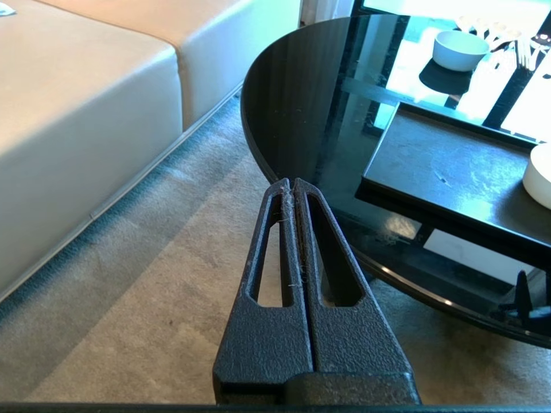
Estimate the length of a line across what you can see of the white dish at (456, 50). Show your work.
Physical size ≈ 10.7 cm
Edge pixels: (433, 45), (483, 56)
Size in pixels = sqrt((483 - 433)^2 + (56 - 45)^2) = 51 px
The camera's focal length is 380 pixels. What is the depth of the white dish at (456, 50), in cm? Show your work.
Distance from the camera = focal length * physical size / size in pixels = 380 * 10.7 / 51 = 79.7 cm
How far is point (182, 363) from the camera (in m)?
0.800
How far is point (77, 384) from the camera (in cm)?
76.0
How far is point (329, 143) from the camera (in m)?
0.619
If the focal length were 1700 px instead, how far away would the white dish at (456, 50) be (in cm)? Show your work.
Distance from the camera = focal length * physical size / size in pixels = 1700 * 10.7 / 51 = 356.7 cm
